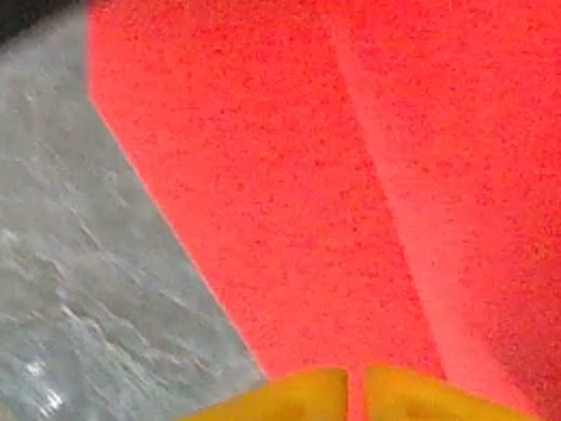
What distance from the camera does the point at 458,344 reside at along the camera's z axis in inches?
4.62

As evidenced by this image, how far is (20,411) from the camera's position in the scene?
0.203 m

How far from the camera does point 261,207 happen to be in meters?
0.138

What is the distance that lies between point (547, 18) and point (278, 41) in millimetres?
45

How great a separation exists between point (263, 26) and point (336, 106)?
0.018 m

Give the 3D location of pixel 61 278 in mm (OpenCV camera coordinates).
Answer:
(-45, 13, 181)

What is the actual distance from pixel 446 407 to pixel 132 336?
98 millimetres

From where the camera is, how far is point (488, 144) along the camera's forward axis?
0.347 feet

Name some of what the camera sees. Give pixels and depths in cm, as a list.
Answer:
- paper [495, 76]: 10.3 cm

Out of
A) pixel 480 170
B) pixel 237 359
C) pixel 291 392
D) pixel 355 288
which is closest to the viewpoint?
pixel 291 392

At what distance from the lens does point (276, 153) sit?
0.133 meters

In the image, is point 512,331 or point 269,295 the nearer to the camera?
point 512,331

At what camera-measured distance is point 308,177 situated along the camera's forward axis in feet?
0.426

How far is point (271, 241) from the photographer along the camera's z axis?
0.452 feet

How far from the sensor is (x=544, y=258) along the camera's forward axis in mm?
105

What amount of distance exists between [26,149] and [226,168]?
5.8 cm

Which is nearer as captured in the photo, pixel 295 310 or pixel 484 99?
pixel 484 99

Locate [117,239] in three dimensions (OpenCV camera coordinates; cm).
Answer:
(-3.1, 0.5, 16.5)
